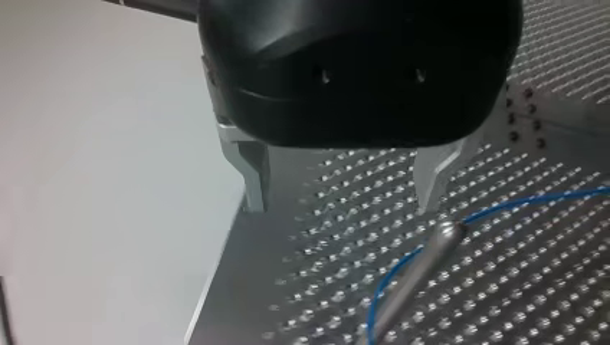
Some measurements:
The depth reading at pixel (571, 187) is 44.2 centimeters.
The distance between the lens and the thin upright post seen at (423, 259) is 19.5 centimeters.
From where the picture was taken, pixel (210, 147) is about 40.9 centimeters away.
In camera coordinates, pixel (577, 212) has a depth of 42.2 centimeters.
